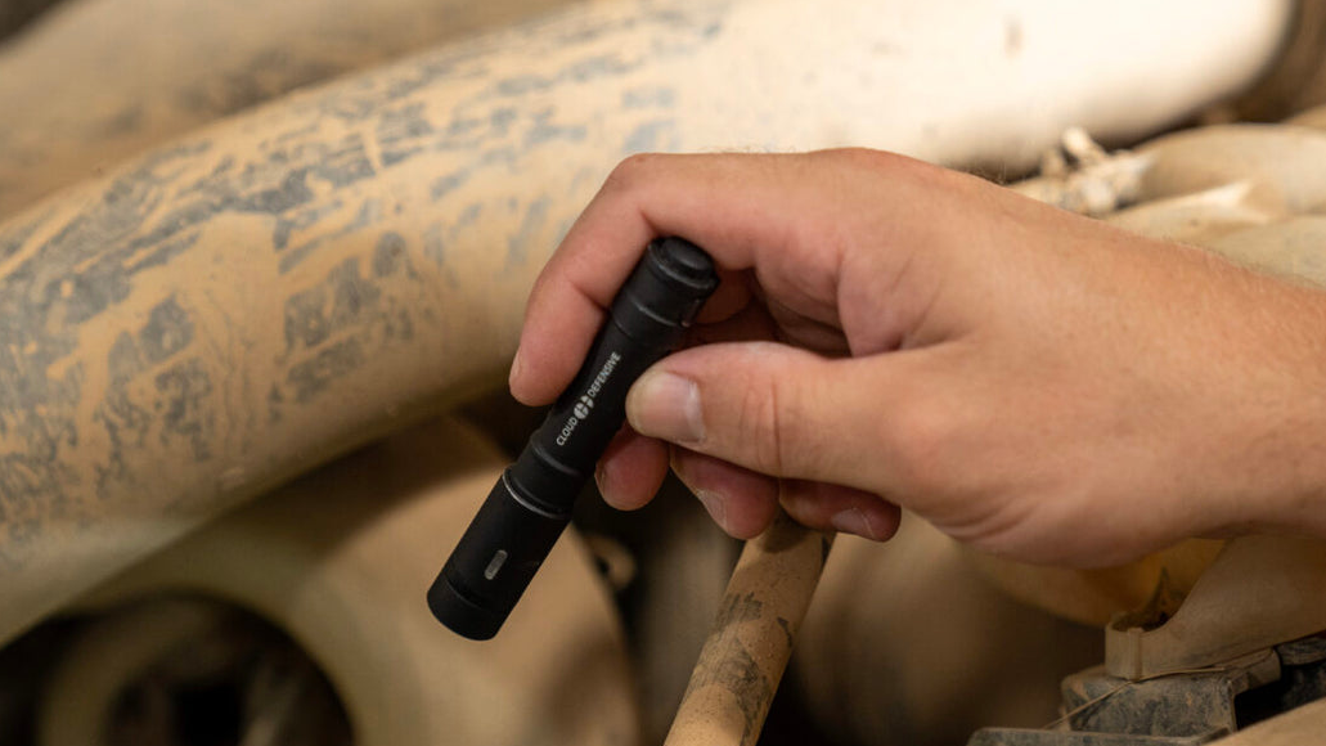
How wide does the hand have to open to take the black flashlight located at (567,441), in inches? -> 0.6 in
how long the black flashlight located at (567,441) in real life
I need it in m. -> 0.101 m
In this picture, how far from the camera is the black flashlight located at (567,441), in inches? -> 22.1 in
